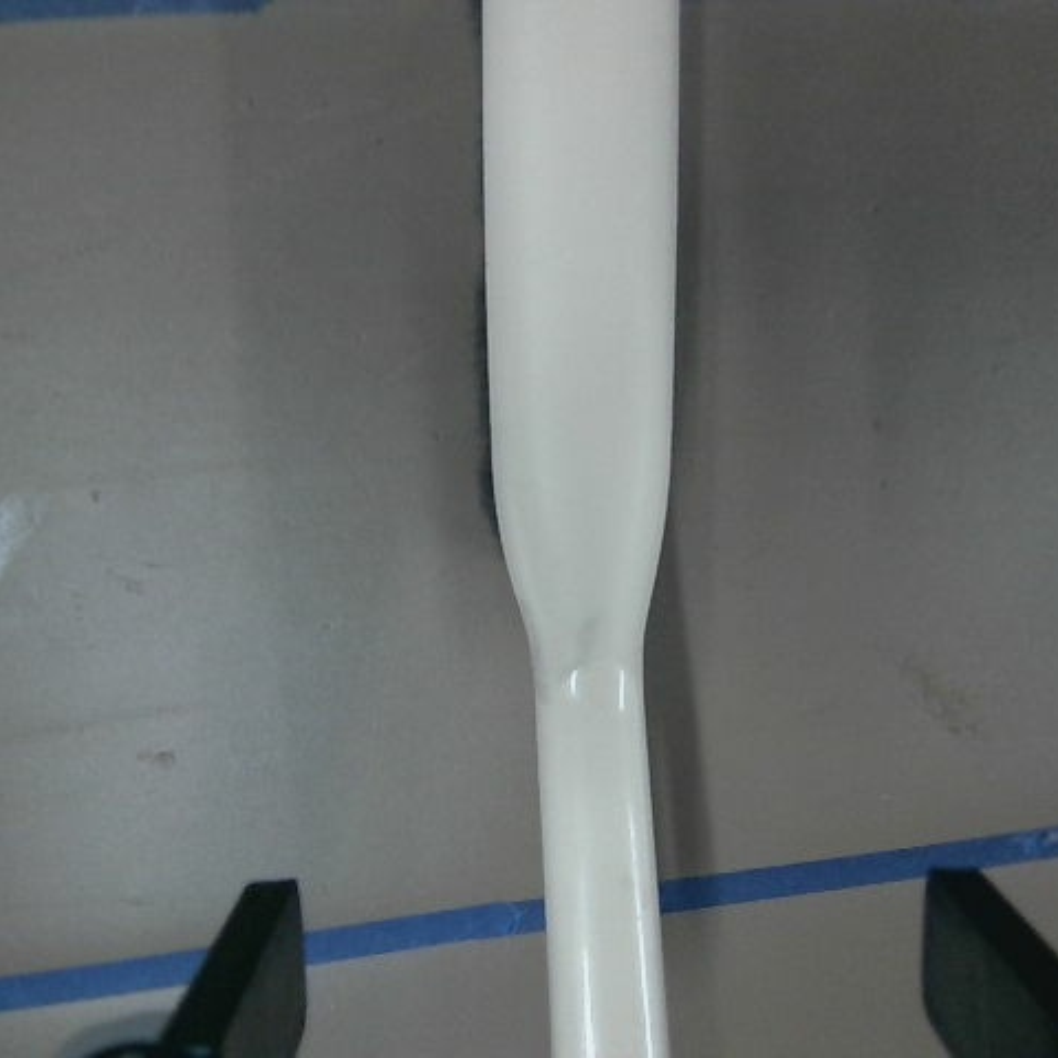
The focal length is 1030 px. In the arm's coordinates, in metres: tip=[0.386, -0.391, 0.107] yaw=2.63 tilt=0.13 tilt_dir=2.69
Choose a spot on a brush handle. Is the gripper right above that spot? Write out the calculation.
Brush handle: pixel (580, 71)
Going straight down, the gripper lands at: (551, 777)
Gap right in the image: about 0.009 m
Gap up in the image: about 0.141 m
Image right, in the arm's axes = (cos(yaw), sin(yaw)) = (cos(2.63), sin(2.63)) = (-0.872, 0.490)
Image up, in the arm's axes = (-sin(yaw), cos(yaw)) = (-0.490, -0.872)
Move = gap right * image right + gap up * image up = 0.009 * (-0.872, 0.490) + 0.141 * (-0.490, -0.872) = (-0.077, -0.119) m
Target = tip + move = (0.386, -0.391) + (-0.077, -0.119) = (0.309, -0.510) m
Distance to move = sqrt((-0.077)^2 + (-0.119)^2) = 0.142 m
Lined up (within 0.02 m)? 0.142 >= 0.02, so no
